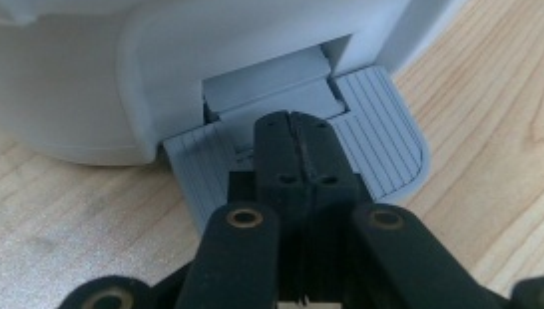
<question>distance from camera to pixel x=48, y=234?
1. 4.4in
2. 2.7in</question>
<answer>1. 4.4in</answer>
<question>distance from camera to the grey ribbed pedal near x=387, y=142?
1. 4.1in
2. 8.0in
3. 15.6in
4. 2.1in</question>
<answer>1. 4.1in</answer>
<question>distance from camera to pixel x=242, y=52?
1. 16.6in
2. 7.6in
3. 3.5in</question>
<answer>3. 3.5in</answer>
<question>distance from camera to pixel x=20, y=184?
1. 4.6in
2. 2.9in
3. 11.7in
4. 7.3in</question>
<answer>1. 4.6in</answer>
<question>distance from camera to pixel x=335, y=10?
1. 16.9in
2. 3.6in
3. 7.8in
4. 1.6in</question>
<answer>2. 3.6in</answer>
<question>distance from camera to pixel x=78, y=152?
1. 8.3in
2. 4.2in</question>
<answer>2. 4.2in</answer>
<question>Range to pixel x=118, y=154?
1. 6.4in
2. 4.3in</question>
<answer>2. 4.3in</answer>
